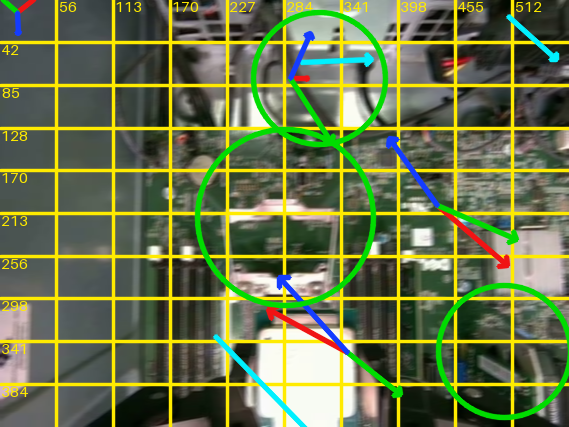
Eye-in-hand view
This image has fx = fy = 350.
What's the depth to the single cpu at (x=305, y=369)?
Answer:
14.6 centimeters
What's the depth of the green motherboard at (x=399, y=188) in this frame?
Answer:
23.6 centimeters
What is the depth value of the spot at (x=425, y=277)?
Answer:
23.2 centimeters
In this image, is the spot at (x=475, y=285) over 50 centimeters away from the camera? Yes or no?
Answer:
no
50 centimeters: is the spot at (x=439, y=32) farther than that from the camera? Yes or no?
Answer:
no
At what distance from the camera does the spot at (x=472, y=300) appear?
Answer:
23.0 centimeters
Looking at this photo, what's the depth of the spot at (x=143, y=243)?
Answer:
23.4 centimeters
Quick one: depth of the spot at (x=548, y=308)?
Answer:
23.0 centimeters
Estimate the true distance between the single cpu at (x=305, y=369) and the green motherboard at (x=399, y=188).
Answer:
14.1 centimeters
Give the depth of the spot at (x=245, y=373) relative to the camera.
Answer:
12.1 centimeters
